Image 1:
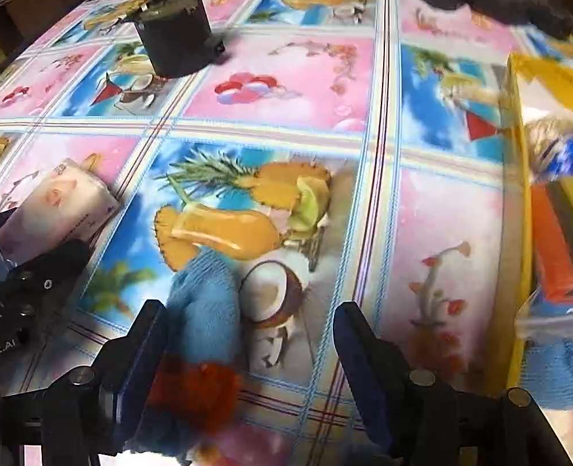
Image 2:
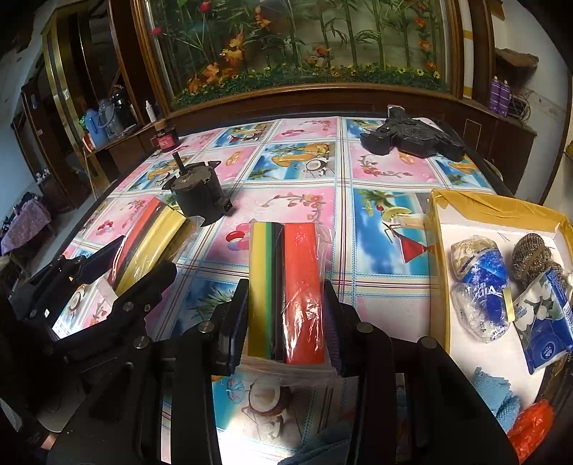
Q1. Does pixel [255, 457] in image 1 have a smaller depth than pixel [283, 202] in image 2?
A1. Yes

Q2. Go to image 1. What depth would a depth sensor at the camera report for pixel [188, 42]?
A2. 23.7 cm

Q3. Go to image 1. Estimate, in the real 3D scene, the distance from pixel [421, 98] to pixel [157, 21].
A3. 19.9 cm

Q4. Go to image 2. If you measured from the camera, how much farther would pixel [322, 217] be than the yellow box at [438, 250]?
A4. 9.4 cm

